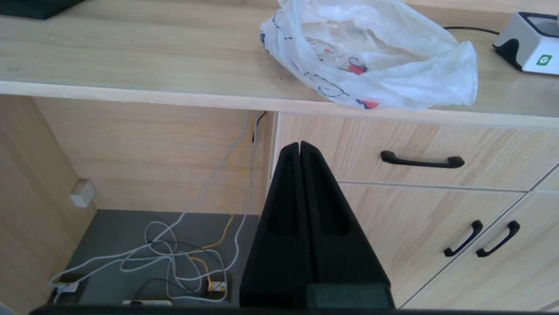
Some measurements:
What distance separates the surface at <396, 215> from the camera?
532 mm

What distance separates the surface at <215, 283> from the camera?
1071 mm

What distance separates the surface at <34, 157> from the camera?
891 mm

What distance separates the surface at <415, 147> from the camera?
418 mm

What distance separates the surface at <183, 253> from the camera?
1132 mm

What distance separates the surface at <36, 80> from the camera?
346 mm

